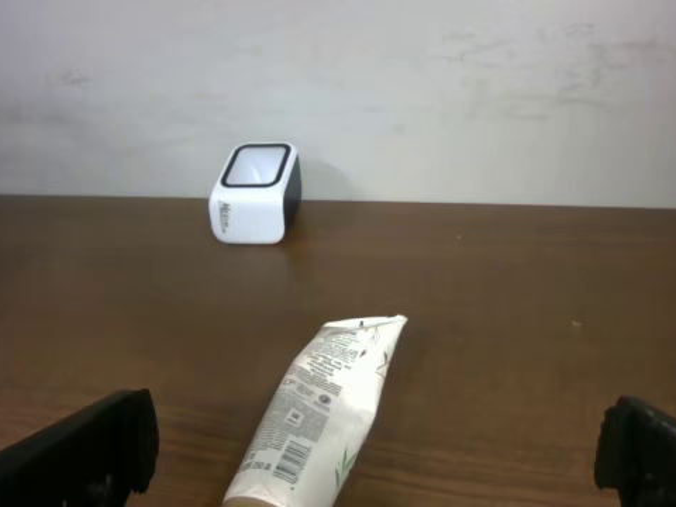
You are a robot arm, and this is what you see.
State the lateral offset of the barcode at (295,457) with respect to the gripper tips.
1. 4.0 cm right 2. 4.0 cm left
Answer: 2
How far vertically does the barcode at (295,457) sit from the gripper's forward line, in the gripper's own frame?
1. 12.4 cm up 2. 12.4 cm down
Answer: 2
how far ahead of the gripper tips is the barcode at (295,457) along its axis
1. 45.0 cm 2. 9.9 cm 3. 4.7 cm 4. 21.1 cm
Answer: 2
